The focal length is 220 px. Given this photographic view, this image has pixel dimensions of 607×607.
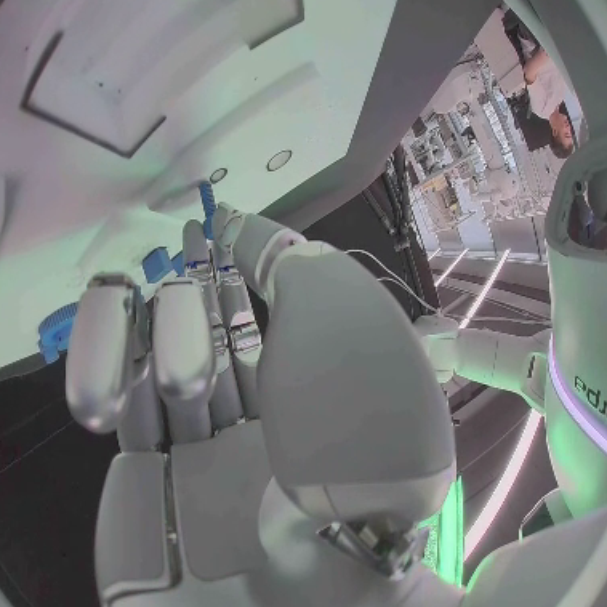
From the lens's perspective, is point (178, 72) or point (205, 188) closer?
point (178, 72)

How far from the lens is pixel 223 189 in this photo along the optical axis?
141 mm

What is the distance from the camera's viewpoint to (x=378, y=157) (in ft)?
1.153

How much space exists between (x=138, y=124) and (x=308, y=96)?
0.322ft

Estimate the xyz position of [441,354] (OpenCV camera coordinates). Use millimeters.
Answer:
(290, 88, 403)

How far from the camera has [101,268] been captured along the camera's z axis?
0.112m

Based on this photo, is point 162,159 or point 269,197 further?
point 269,197

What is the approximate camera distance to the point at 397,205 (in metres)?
0.667

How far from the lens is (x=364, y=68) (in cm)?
10.3

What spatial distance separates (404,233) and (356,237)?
16.9 centimetres

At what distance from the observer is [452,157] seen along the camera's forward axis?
7.957 ft

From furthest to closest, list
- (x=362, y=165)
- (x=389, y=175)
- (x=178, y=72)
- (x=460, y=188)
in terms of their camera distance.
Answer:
(x=460, y=188) > (x=389, y=175) > (x=362, y=165) > (x=178, y=72)

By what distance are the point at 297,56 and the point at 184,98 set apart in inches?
2.07

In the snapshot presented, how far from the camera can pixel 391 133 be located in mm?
264

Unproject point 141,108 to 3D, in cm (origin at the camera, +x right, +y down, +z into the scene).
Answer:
(-4.4, -4.4, 3.9)

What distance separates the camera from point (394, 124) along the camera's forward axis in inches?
9.16

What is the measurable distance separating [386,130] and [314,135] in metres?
0.155

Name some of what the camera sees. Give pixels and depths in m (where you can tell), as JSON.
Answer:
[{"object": "gear", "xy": [60, 333]}, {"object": "peg", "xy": [205, 202], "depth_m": 0.118}, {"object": "board", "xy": [146, 4]}]
